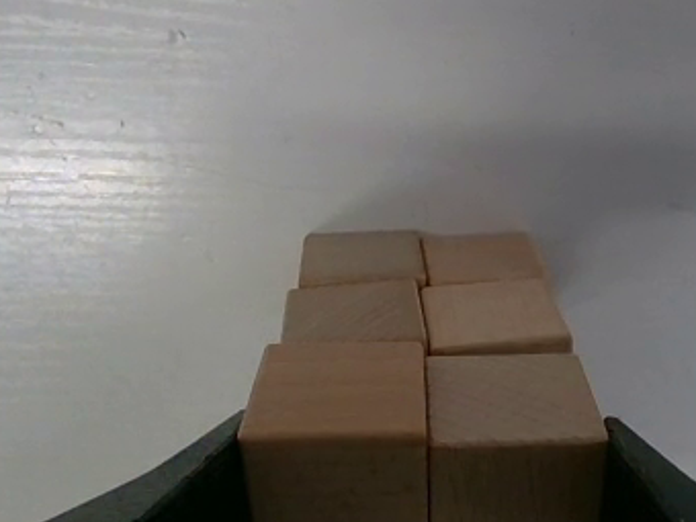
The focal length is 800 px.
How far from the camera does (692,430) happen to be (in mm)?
240

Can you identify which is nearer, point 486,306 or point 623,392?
point 486,306

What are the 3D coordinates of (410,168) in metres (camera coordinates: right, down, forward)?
(0.016, -0.023, 0.208)

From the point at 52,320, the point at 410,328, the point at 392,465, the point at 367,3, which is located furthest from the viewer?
the point at 52,320

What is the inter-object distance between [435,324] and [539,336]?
2.2cm

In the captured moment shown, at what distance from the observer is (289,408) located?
13.5cm

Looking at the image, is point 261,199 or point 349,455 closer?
point 349,455

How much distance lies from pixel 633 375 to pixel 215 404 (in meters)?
0.124

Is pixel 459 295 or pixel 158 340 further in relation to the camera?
pixel 158 340

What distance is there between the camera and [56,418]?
238 mm

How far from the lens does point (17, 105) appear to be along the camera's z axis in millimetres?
204

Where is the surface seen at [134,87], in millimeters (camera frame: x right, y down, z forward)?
(-49, -41, 201)

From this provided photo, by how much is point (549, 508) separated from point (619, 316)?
108mm

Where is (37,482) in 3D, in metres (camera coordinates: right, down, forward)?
(-0.091, 0.066, 0.247)

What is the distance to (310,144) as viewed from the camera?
0.206 m

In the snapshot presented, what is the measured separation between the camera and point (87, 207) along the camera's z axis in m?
0.213

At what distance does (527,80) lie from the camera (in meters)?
0.199

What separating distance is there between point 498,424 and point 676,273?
11.4 cm

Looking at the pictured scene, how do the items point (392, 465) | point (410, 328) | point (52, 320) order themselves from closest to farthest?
point (392, 465) → point (410, 328) → point (52, 320)

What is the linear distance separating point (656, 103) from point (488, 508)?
12.1 cm

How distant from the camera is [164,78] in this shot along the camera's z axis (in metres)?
0.201

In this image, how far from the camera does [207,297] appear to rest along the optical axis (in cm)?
22.3

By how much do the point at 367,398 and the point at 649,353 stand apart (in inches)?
5.00
